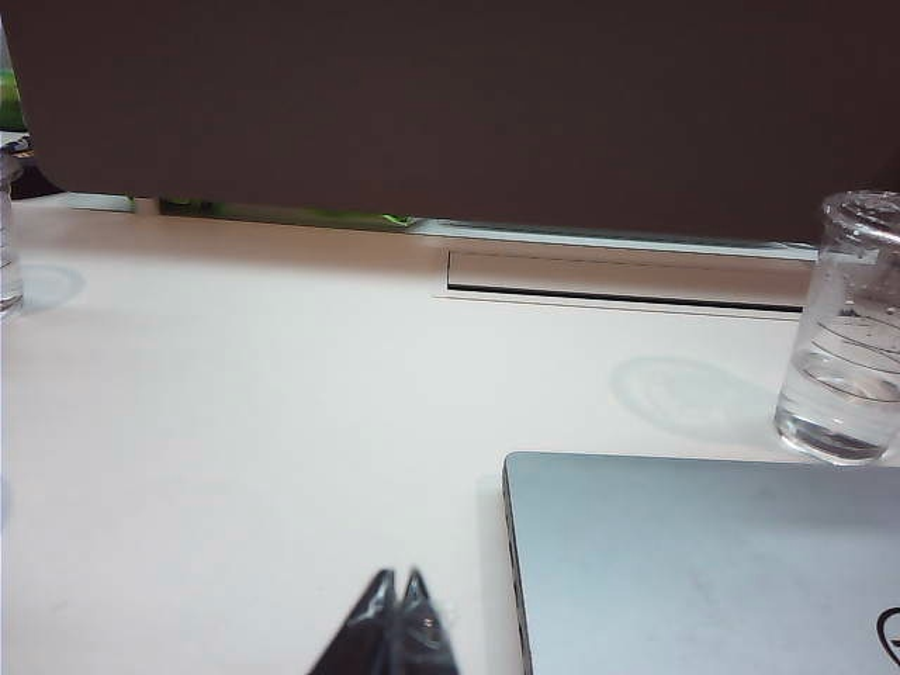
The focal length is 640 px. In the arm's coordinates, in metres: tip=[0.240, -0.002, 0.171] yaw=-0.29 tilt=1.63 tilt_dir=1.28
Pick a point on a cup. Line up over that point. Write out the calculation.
Cup: pixel (848, 329)
Spot straight below the gripper: below the picture
Error right in the picture ≈ 0.219 m
Error up in the picture ≈ 0.248 m
Picture right, in the arm's axes = (cos(yaw), sin(yaw)) = (cos(-0.29), sin(-0.29)) = (0.958, -0.286)
Picture up, in the arm's axes = (-sin(yaw), cos(yaw)) = (0.286, 0.958)
Move = error right · picture right + error up · picture up = 0.219 · (0.958, -0.286) + 0.248 · (0.286, 0.958) = (0.281, 0.175) m
Goal = tip + move = (0.240, -0.002) + (0.281, 0.175) = (0.521, 0.173) m
Length of the move = √(0.281² + 0.175²) = 0.331 m
Lined up before the move (within 0.02 m)? 0.331 ≥ 0.02, so no
